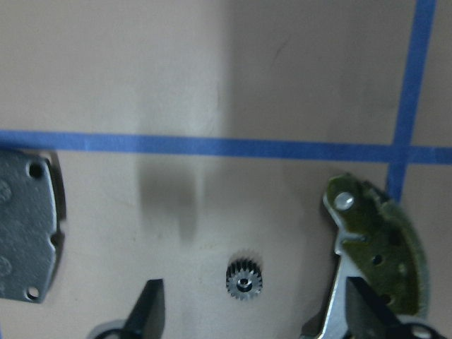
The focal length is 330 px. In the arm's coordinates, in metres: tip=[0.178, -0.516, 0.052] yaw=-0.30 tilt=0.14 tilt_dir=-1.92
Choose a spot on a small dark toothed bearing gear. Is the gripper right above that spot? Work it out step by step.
Small dark toothed bearing gear: at (244, 277)
Going straight down, the gripper lands at: (247, 242)
Gap right in the picture ≈ -0.002 m
Gap up in the picture ≈ -0.020 m
Picture right, in the arm's axes = (cos(yaw), sin(yaw)) = (cos(-0.30), sin(-0.30)) = (0.955, -0.296)
Picture up, in the arm's axes = (-sin(yaw), cos(yaw)) = (0.296, 0.955)
Move = gap right · picture right + gap up · picture up = -0.002 · (0.955, -0.296) + (-0.020) · (0.296, 0.955) = (-0.008, -0.019) m
New position = tip + move = (0.178, -0.516) + (-0.008, -0.019) = (0.170, -0.535) m
Length of the move = √((-0.008)² + (-0.019)²) = 0.021 m
Lined up (within 0.02 m)? 0.021 ≥ 0.02, so no
